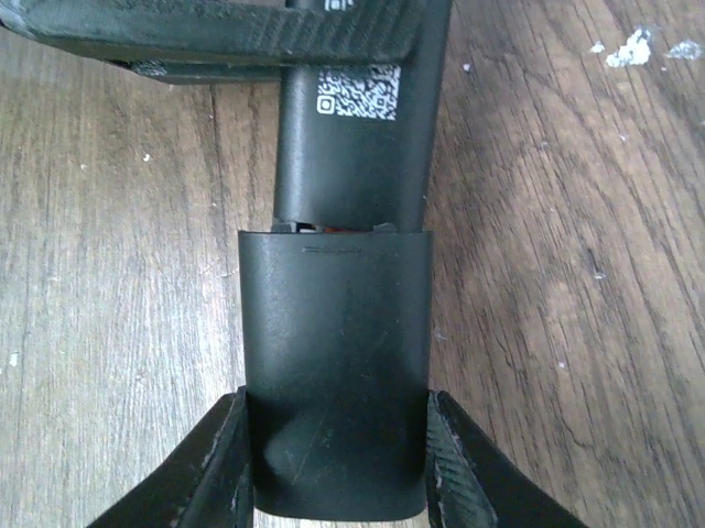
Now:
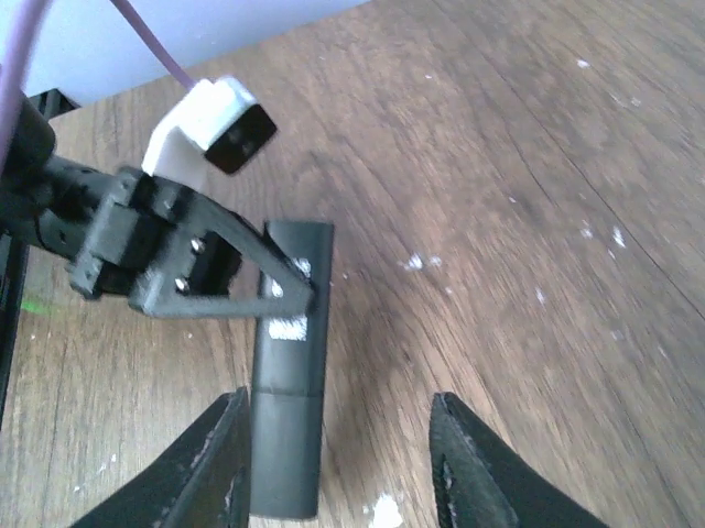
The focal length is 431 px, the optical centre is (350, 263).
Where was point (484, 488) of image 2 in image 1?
on the gripper
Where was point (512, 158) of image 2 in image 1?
out of view
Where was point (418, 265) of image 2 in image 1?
[639, 56]
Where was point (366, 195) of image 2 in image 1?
out of view
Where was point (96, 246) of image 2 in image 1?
out of view
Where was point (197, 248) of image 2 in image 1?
out of view
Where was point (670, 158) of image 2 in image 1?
out of view
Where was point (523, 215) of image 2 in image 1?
out of view
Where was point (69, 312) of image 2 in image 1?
out of view
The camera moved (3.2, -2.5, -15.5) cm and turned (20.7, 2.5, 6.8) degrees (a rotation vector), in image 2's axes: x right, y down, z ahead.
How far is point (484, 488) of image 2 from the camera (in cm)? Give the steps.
In image 1: it moves with the camera, so can't triangulate
Estimated depth ≈ 6.0 cm
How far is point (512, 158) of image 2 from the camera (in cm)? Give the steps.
In image 1: out of view, so can't triangulate
Estimated depth ≈ 34.3 cm
